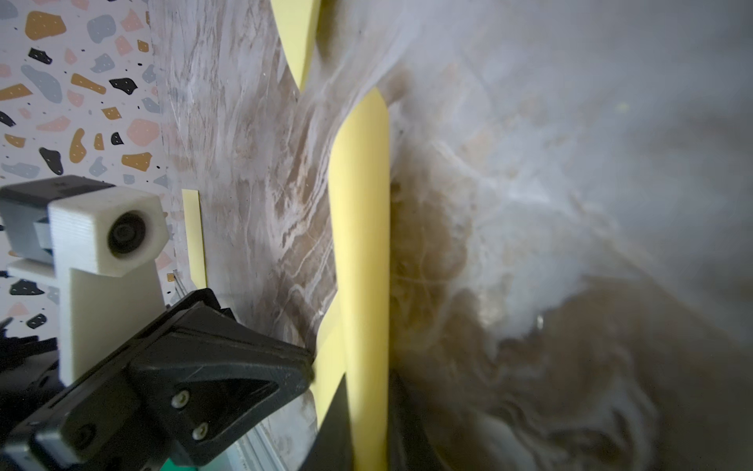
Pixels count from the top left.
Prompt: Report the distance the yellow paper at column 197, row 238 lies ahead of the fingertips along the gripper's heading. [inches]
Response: About 10.4 inches.

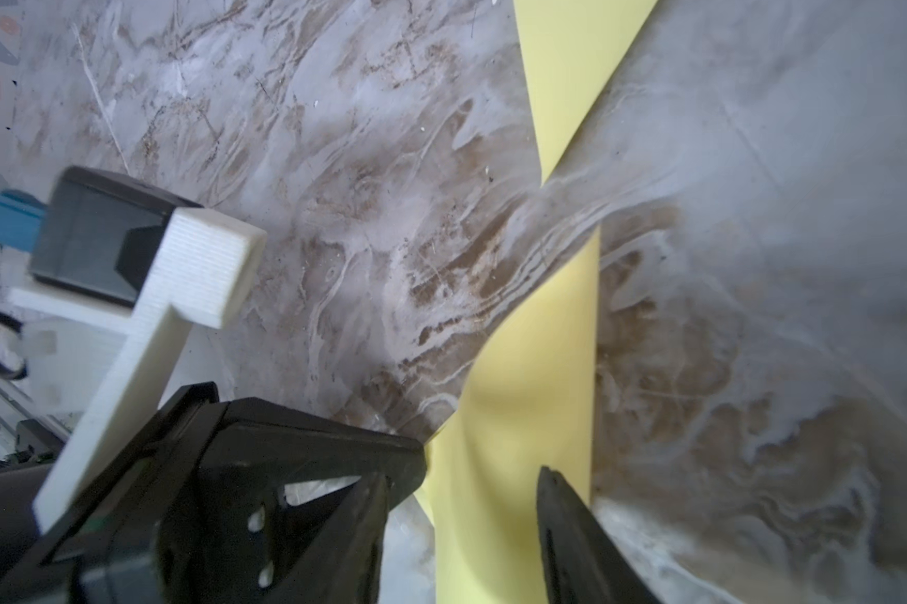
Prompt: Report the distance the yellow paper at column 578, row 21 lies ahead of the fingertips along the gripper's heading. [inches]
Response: About 3.5 inches.

